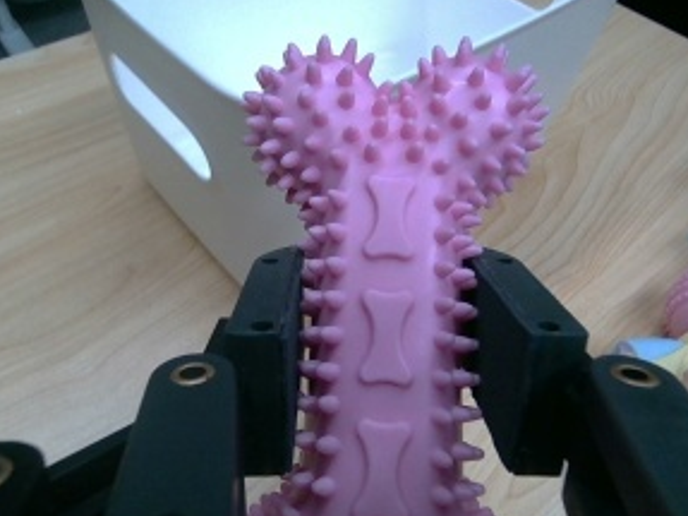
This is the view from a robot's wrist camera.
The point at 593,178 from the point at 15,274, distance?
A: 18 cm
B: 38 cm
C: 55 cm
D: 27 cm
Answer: B
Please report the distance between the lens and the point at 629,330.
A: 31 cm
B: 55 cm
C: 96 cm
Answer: A
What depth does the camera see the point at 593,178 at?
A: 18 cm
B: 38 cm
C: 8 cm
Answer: B
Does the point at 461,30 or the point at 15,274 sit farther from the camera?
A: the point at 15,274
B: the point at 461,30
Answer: B
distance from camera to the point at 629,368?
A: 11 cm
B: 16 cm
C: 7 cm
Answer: C
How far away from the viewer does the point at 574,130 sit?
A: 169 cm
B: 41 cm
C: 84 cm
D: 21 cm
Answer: B
